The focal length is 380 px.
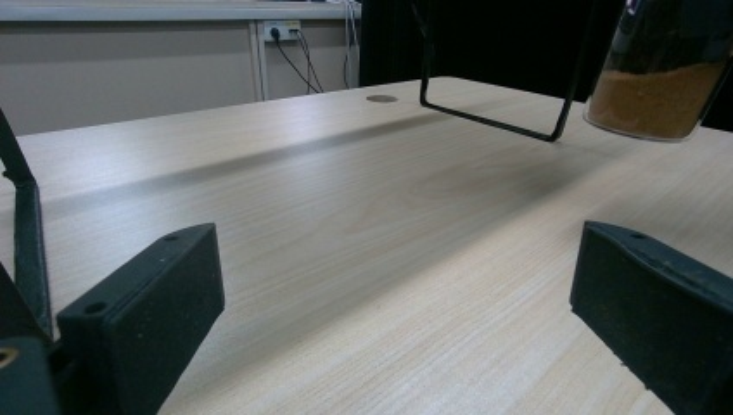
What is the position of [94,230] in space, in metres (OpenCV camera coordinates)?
(-0.174, 0.015, 0.238)

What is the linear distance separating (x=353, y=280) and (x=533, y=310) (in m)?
0.092

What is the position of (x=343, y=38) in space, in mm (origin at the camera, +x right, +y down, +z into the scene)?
(-113, -818, 1811)

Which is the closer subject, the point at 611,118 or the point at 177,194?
the point at 611,118

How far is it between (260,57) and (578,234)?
1.599 metres

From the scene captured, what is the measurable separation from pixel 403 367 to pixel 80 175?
1.015ft

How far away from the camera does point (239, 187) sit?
0.297 meters

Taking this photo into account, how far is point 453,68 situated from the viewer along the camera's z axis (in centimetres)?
136.7

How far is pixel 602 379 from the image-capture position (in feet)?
0.498

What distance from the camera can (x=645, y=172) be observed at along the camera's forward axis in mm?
349

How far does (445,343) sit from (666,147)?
40.7cm

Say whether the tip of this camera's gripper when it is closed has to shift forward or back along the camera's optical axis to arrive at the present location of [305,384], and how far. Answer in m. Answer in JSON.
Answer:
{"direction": "forward", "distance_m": 0.033}

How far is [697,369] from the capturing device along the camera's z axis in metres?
0.059

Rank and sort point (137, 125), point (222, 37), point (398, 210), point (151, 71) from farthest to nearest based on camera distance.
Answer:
point (222, 37) → point (151, 71) → point (137, 125) → point (398, 210)

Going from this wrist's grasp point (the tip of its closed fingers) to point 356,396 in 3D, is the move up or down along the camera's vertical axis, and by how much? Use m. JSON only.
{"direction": "down", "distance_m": 0.064}

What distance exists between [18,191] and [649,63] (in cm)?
41.7

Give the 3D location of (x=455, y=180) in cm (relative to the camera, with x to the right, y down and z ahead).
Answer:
(7.5, -2.3, 31.9)

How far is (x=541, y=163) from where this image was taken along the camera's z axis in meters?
0.362

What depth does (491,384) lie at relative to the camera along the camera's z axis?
0.148 meters

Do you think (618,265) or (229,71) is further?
(229,71)

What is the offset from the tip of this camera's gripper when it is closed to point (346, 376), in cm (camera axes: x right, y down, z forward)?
(-1.8, 6.0, 3.7)

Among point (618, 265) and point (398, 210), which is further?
point (398, 210)

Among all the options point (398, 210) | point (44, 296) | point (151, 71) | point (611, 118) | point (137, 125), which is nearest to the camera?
point (44, 296)

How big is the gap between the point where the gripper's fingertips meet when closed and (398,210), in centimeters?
15.9

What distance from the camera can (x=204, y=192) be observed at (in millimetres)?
287

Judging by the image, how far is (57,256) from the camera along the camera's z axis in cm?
21.3
